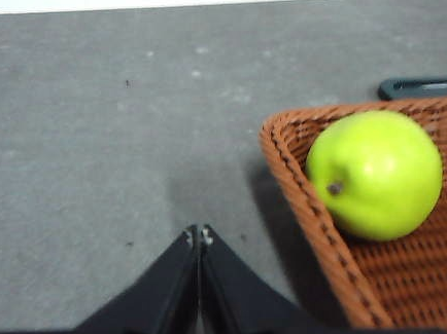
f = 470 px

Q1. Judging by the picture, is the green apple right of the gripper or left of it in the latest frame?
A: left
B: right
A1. B

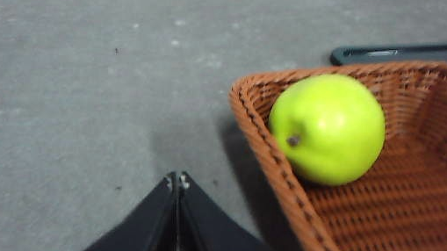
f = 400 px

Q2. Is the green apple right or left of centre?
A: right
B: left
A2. A

